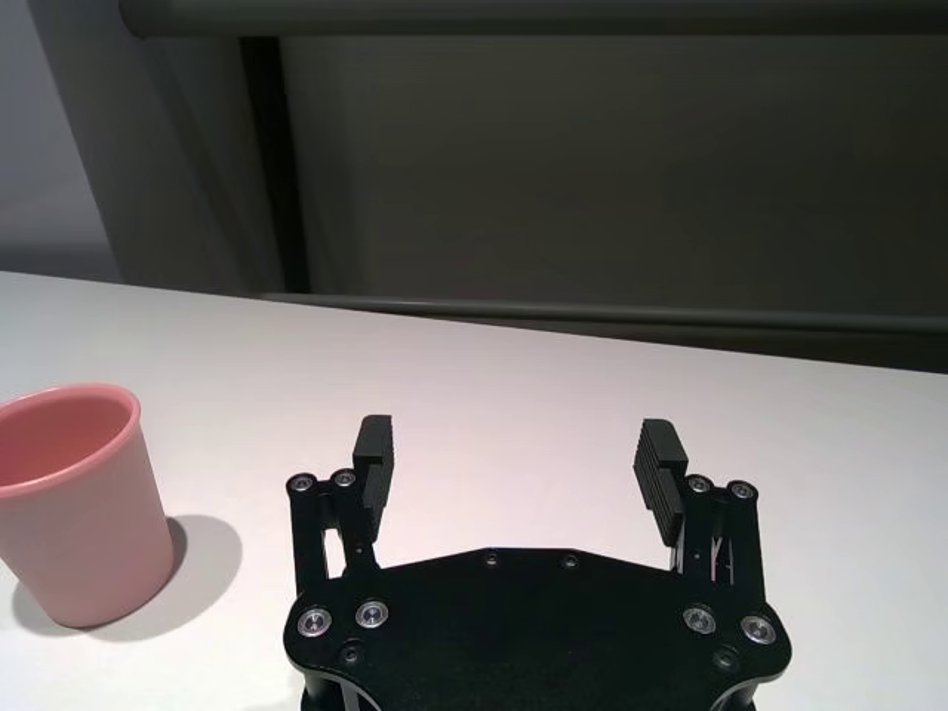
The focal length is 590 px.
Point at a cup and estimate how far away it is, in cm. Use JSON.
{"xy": [71, 499], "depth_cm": 20.4}
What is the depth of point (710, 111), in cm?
79.8
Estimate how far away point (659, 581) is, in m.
0.11
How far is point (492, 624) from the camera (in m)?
0.11
